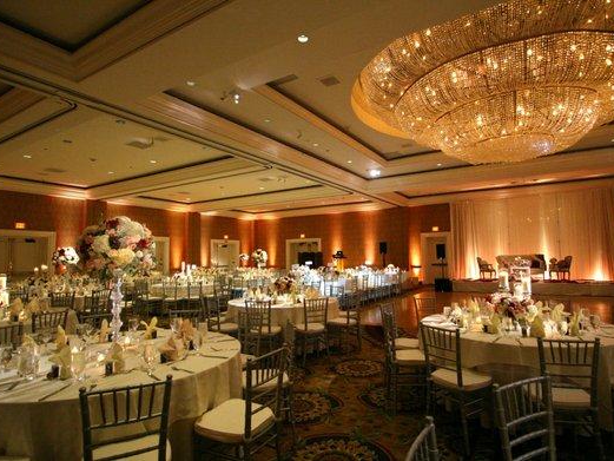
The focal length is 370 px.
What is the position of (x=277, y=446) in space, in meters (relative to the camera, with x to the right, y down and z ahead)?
(-0.22, 1.62, 2.77)

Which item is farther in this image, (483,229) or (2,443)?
(483,229)

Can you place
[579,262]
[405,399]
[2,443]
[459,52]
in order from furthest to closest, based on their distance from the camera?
[579,262] → [405,399] → [459,52] → [2,443]

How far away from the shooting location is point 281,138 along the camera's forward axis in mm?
7519

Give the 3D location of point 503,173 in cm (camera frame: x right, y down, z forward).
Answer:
(527, -151, 962)

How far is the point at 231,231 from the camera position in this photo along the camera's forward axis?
19.4 m

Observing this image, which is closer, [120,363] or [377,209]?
[120,363]

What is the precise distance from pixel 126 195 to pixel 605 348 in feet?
39.9

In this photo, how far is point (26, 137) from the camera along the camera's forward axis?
6.39m

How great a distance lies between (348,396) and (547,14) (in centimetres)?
400

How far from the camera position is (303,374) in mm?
4903

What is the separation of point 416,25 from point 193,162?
6985 mm

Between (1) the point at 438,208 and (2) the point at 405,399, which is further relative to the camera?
(1) the point at 438,208

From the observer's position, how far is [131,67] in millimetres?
3924

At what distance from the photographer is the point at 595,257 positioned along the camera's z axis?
1273 centimetres

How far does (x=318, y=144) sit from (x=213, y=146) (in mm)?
2227

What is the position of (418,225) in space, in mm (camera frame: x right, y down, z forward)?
(5102, -215, 16489)

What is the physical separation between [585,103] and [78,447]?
16.2 feet

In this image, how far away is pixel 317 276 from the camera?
36.0 ft

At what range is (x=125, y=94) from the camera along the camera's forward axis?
183 inches

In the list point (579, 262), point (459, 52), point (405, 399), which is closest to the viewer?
point (459, 52)

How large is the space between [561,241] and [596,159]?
6242mm

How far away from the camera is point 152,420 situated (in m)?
2.45
